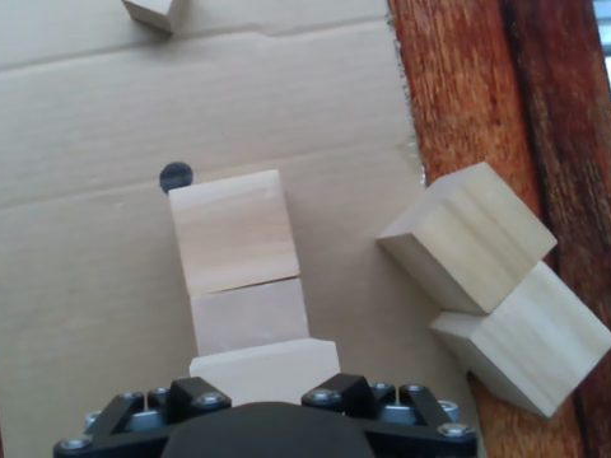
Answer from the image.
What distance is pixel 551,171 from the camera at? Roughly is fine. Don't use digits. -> three hundred eighty-five millimetres
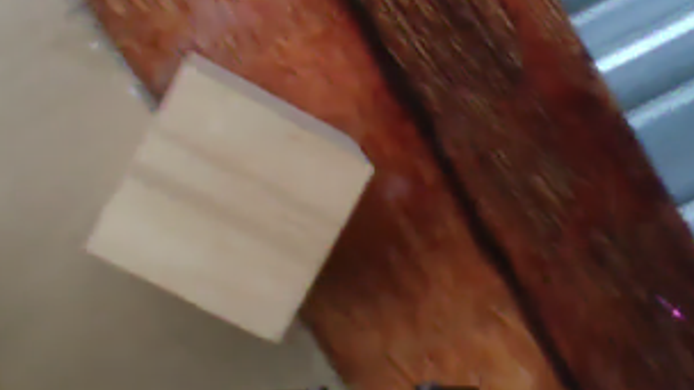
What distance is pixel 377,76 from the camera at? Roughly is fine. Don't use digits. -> three hundred thirty-six millimetres
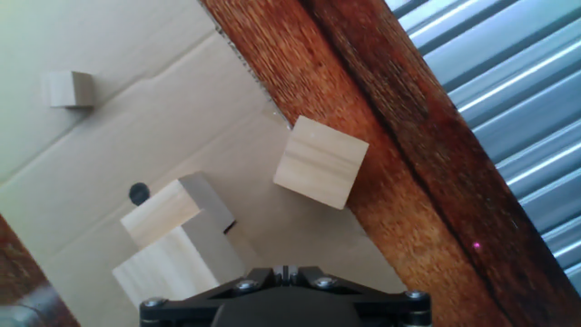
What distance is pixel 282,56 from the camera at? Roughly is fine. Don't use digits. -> three hundred eighty-two millimetres
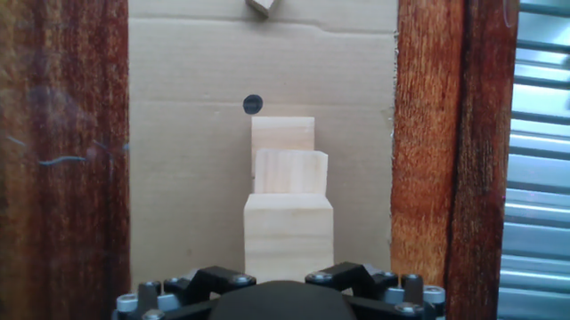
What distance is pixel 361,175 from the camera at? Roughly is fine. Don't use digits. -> four hundred forty-nine millimetres
